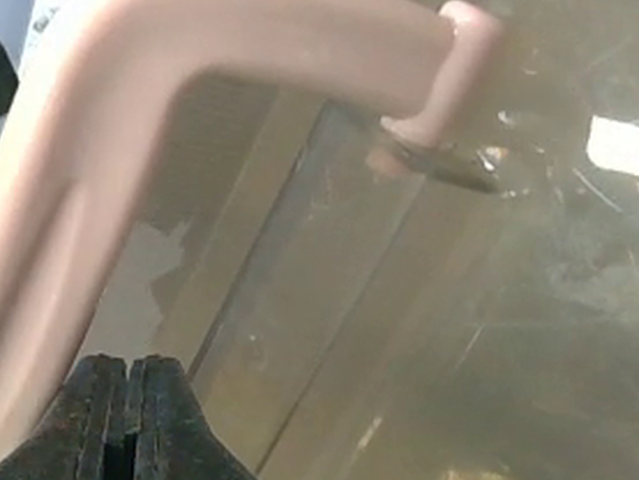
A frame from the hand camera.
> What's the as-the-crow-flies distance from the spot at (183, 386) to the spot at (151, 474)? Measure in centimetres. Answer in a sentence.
A straight line from the spot at (183, 386) to the spot at (151, 474) would be 3.3 cm long.
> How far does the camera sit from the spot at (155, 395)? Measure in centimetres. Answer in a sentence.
In camera coordinates, the spot at (155, 395) has a depth of 11.5 cm.
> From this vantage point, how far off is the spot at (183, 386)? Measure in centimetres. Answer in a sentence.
From the viewpoint of this photo, the spot at (183, 386) is 12.2 cm away.
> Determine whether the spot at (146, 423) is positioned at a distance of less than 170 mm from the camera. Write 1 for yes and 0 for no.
1
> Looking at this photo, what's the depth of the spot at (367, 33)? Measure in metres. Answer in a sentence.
Seen from the camera, the spot at (367, 33) lies at a depth of 0.197 m.
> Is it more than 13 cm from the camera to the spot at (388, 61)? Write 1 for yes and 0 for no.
1
